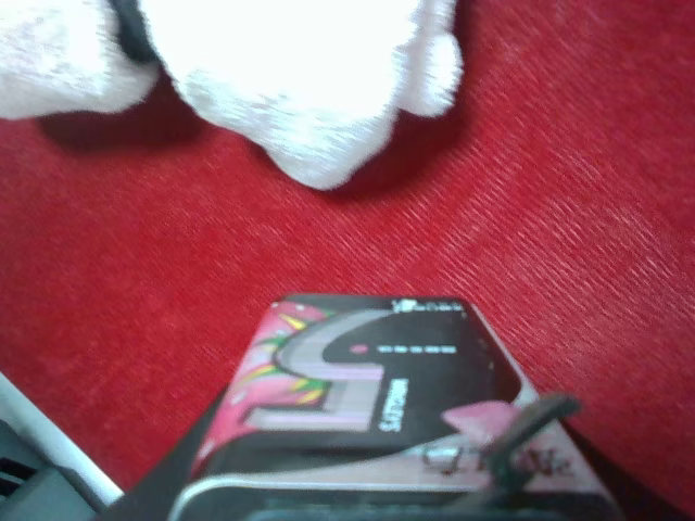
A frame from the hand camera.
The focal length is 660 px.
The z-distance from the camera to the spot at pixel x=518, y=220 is 10 inches.
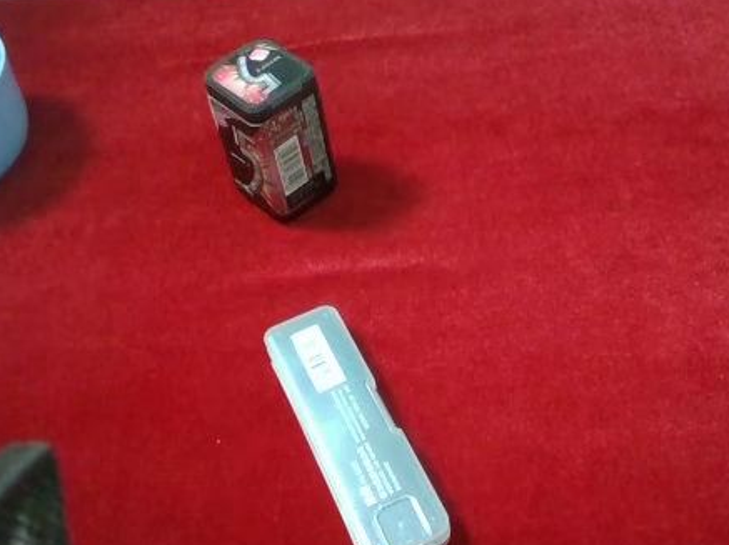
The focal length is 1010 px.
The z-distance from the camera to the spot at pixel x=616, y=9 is 24 inches.
